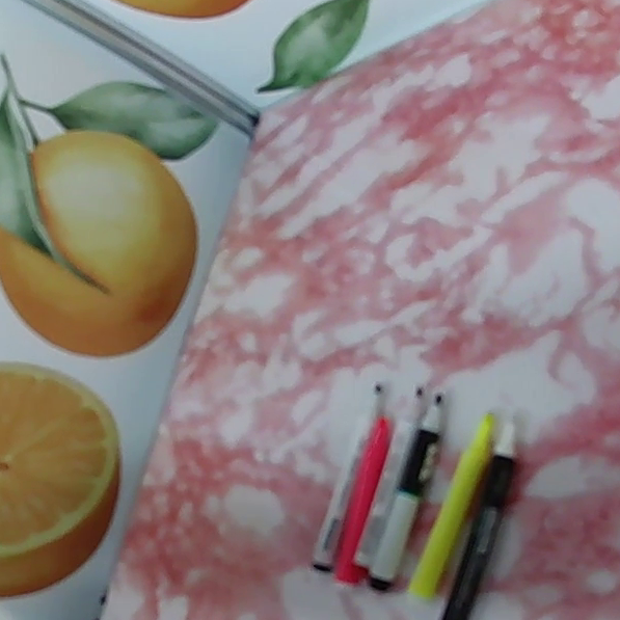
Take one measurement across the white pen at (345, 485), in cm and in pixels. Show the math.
Real span ≈ 14.0 cm
Edges: (319, 570), (377, 383)
Span in pixels = √((377 − 319)² + (570 − 383)²) = 196 px
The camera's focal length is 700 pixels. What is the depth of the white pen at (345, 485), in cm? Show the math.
Depth = focal length × real span / span in pixels = 700 × 14.0 / 196 = 50.0 cm
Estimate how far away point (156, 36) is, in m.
0.816
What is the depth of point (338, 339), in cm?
56.3
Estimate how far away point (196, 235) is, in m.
0.892
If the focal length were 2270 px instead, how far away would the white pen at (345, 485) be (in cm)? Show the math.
Depth = focal length × real span / span in pixels = 2270 × 14.0 / 196 = 162.1 cm
